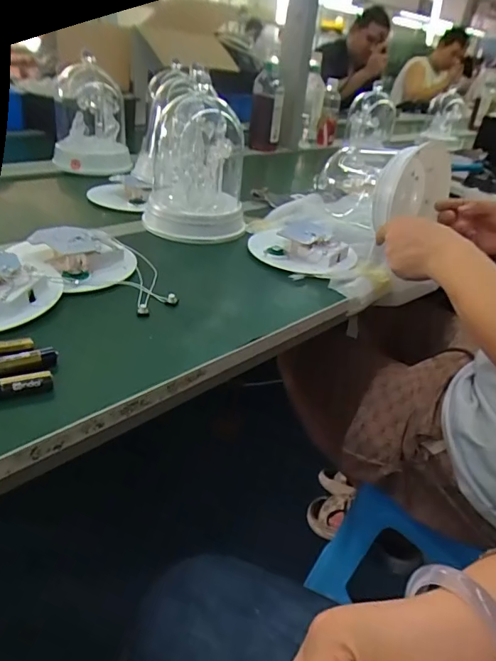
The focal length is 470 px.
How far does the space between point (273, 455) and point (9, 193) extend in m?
0.754

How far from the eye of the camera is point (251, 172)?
1.250 metres

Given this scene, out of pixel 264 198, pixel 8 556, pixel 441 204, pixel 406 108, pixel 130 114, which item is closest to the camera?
pixel 441 204

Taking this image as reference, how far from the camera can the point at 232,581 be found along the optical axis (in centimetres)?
40.1

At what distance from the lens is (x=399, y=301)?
672 mm

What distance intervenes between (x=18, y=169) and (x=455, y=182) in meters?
0.852

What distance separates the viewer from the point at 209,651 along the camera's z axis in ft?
1.170

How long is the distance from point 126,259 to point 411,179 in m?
0.418

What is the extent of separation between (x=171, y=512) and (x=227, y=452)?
18.1cm

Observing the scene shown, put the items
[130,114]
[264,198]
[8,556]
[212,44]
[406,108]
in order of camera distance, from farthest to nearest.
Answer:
[406,108] → [212,44] → [130,114] → [8,556] → [264,198]

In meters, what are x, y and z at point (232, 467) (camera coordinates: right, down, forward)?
(-0.036, 0.306, 1.059)

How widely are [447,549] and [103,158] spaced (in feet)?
2.842

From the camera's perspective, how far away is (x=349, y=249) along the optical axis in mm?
671

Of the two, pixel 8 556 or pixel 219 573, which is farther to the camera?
pixel 8 556

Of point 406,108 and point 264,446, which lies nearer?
point 264,446

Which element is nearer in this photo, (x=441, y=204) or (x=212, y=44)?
(x=441, y=204)

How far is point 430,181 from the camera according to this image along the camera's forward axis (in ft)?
2.348

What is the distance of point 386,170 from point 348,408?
0.355 meters

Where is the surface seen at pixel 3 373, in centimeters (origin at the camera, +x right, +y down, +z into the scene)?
(-19.2, 3.4, 37.3)

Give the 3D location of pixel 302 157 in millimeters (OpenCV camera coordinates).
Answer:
(148, -472, 1290)

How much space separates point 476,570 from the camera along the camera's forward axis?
0.265 metres

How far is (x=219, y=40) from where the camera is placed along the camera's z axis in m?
1.336

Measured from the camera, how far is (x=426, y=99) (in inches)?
100.24
